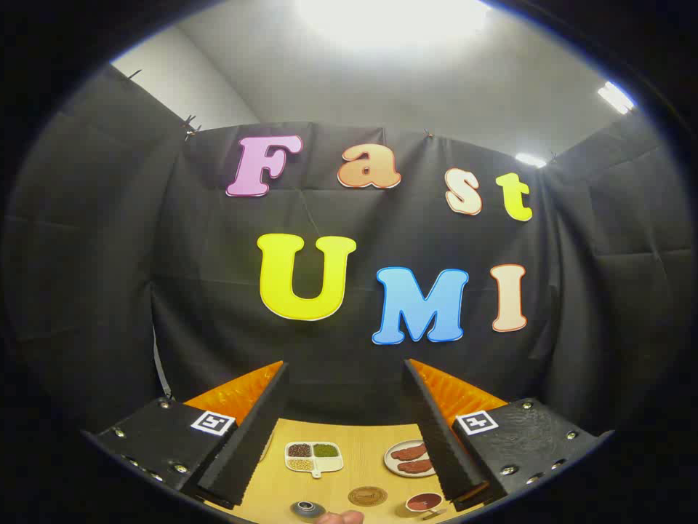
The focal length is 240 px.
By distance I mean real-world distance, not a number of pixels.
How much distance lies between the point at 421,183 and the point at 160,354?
1275 millimetres

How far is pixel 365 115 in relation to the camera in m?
1.887

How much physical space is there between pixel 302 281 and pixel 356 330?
243 millimetres

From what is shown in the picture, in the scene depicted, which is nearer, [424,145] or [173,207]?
[173,207]

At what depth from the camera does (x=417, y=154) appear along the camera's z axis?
33.59 inches

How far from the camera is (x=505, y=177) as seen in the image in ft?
2.844

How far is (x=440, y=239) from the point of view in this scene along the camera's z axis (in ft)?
2.560

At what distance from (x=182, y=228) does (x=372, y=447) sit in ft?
3.517

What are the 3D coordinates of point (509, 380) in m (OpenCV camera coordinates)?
(0.661, 0.545, 0.693)

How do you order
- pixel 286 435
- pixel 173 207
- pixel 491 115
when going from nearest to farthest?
pixel 286 435 → pixel 173 207 → pixel 491 115

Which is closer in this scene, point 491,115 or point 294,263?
point 294,263

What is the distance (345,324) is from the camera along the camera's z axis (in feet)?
2.330

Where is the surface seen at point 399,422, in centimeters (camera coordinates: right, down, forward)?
(18.4, 65.8, 65.8)

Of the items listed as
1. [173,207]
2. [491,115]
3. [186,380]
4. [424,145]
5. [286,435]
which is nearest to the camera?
[286,435]

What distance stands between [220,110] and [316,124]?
118.5 centimetres

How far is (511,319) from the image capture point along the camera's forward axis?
73.9 centimetres

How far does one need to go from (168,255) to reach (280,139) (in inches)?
27.00

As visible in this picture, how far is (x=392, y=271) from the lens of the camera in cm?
74.6

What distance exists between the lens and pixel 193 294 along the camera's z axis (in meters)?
0.695

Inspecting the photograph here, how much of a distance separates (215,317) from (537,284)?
4.099 feet

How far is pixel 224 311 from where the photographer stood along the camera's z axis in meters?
0.693

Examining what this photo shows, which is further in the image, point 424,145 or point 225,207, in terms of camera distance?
point 424,145

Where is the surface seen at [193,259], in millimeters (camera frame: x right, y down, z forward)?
(-547, -16, 716)
